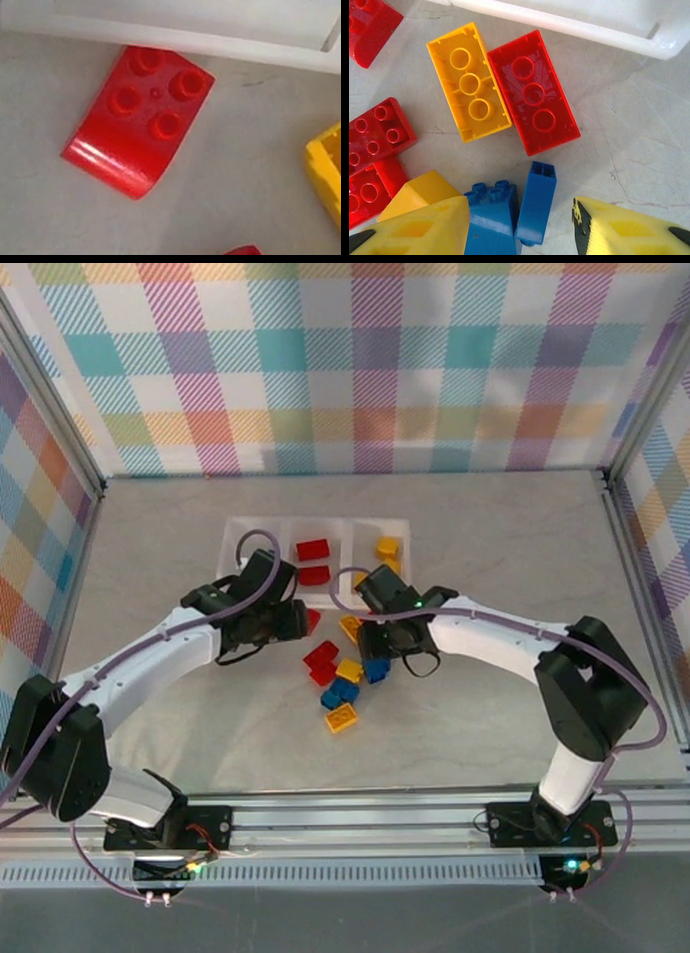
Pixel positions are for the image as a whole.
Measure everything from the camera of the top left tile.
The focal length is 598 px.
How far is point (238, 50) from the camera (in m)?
0.19
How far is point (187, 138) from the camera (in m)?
0.22
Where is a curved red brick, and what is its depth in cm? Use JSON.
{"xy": [139, 120], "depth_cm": 19.5}
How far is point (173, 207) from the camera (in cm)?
21.6
